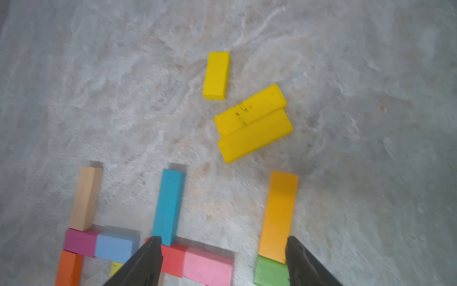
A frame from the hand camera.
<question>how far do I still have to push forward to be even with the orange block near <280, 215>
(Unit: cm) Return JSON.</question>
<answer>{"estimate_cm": 7.1}</answer>
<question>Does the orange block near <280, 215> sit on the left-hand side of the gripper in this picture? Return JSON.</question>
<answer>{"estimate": false}</answer>
